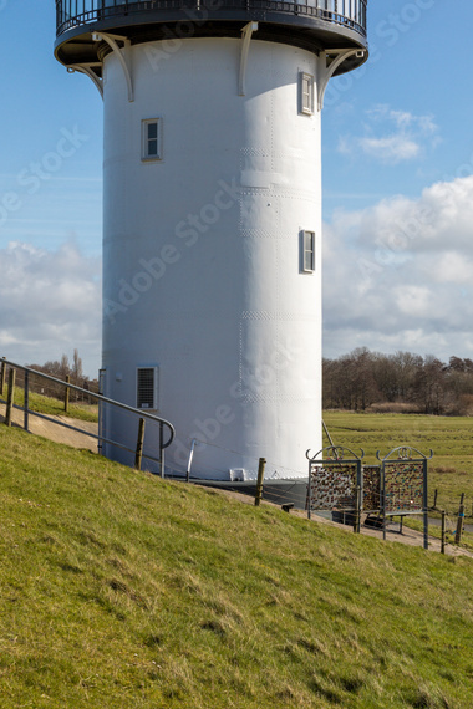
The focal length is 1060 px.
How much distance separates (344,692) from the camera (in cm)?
1302

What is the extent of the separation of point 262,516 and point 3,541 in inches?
329

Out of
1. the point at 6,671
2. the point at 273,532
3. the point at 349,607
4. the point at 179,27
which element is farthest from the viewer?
the point at 179,27

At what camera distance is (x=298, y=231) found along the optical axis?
1025 inches

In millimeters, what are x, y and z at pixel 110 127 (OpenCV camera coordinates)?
(-3261, -5851, 26948)

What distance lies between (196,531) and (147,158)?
36.7 ft

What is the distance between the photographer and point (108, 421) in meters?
26.9

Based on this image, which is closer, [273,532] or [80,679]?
[80,679]

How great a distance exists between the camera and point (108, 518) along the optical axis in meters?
16.5

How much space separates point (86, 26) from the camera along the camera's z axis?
1011 inches

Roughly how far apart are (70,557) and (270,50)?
1568 centimetres

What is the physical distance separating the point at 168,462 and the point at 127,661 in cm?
1356

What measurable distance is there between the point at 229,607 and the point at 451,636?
4.30 metres

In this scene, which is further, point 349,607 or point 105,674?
point 349,607

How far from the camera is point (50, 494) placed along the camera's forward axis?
16652 mm

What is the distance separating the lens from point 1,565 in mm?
13056

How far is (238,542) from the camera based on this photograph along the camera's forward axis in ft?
58.8

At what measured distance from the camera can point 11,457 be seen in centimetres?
1825

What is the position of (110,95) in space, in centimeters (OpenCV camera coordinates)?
(-327, -671, 2696)

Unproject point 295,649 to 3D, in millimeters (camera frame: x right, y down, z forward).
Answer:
(757, 3716, 13750)

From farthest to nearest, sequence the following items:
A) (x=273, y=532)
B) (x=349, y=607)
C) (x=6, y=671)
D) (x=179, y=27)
1. (x=179, y=27)
2. (x=273, y=532)
3. (x=349, y=607)
4. (x=6, y=671)

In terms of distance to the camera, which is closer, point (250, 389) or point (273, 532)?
point (273, 532)

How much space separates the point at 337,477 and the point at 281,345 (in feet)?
11.2
